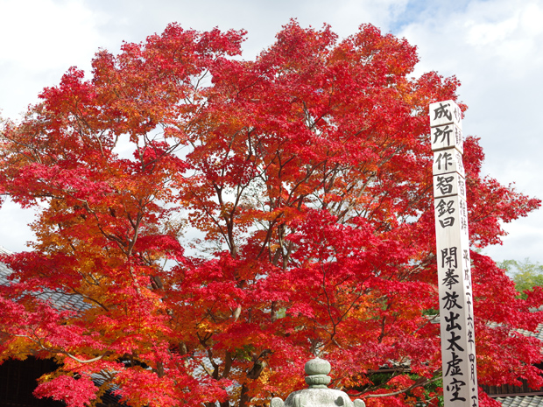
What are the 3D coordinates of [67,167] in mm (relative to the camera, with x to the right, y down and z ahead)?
(-5008, -884, 13797)

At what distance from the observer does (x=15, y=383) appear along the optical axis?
1509 cm

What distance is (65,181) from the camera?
12313 millimetres

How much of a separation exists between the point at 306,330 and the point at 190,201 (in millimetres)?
4757

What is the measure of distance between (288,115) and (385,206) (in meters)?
4.00

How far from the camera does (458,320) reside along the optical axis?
8.07 m

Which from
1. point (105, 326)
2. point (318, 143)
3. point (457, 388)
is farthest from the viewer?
point (318, 143)

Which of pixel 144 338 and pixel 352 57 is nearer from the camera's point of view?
pixel 144 338

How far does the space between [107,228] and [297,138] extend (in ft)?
17.0

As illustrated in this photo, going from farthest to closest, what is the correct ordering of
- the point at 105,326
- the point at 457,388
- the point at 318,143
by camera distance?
the point at 318,143
the point at 105,326
the point at 457,388

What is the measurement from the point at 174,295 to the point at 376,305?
16.6ft

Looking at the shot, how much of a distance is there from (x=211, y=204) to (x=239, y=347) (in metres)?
4.23

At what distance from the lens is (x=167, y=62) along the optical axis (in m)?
15.0

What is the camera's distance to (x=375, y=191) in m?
16.9

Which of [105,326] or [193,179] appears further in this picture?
[193,179]

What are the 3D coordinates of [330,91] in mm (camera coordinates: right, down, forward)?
(1579, -2993, 14976)

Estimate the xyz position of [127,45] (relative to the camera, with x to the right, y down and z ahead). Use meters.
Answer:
(-3.73, -4.09, 14.54)

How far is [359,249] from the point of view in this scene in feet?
40.0

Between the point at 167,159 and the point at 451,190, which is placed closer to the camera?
the point at 451,190

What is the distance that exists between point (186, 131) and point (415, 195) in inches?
270

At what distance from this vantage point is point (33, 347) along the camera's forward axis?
12.6 m

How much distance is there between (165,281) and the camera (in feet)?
49.5

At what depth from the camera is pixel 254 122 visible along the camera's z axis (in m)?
14.3
